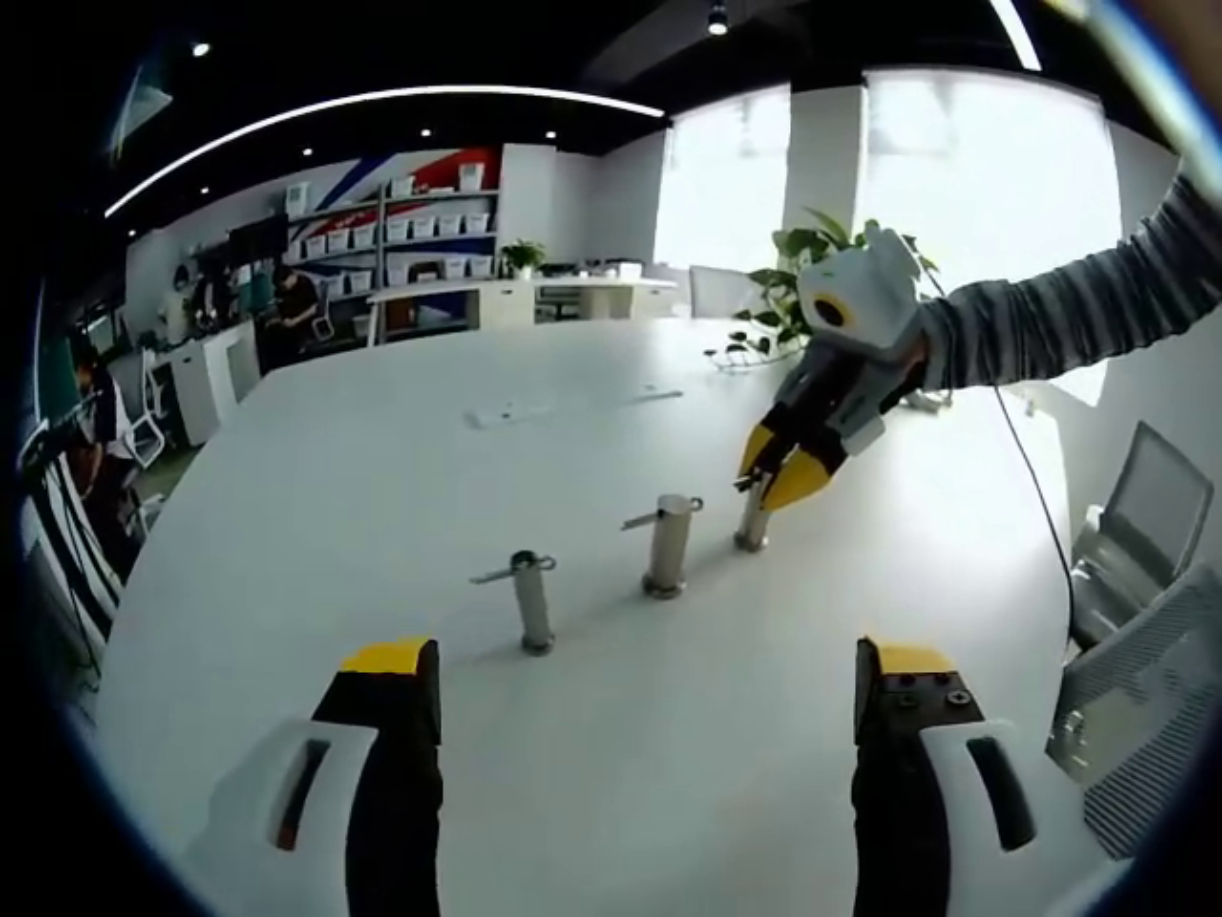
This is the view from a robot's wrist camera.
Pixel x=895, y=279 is 20.4 centimeters above the work surface.
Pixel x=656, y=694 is 0.0 centimeters above the work surface.
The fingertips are 8.0 centimeters off the work surface.
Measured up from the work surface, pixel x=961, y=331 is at 18.6 centimeters.
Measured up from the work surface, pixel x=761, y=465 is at 6.3 centimeters.
